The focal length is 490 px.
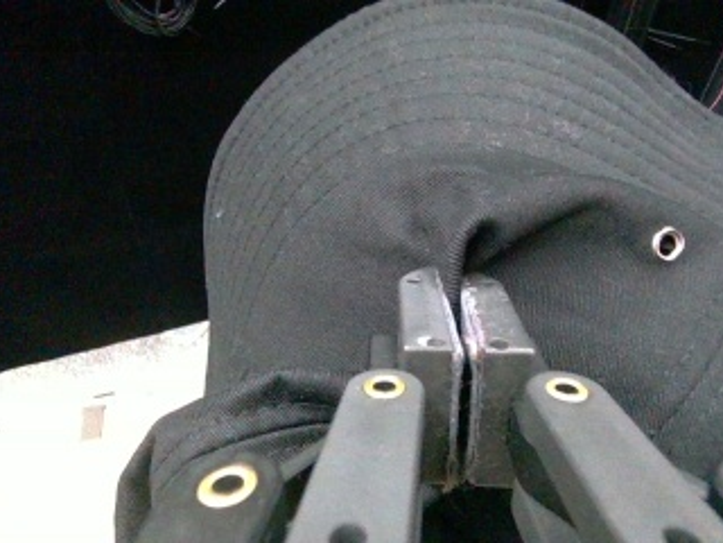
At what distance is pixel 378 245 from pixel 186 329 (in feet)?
4.02

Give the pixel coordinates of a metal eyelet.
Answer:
[667,240]

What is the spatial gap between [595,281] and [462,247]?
36 millimetres

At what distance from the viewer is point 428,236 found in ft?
0.36

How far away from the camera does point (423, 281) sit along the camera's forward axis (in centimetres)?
10.0

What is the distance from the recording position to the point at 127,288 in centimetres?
114.1

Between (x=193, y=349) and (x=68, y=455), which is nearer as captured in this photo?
(x=68, y=455)

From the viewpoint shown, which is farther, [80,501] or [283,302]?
[80,501]

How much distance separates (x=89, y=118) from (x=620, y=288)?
99.8 cm

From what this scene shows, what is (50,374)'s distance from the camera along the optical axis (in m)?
1.13

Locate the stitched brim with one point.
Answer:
[459,125]

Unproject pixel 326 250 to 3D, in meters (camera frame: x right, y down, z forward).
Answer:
(-0.009, -0.005, 0.127)

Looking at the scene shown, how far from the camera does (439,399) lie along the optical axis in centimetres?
7.9

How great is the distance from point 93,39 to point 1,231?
404 millimetres

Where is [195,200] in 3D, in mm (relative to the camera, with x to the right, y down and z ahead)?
(-351, -152, 1073)

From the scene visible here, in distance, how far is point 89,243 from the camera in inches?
40.93

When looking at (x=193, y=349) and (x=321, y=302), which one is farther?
(x=193, y=349)

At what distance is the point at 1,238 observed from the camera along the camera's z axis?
96.8 cm

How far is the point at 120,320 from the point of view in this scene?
1.18m
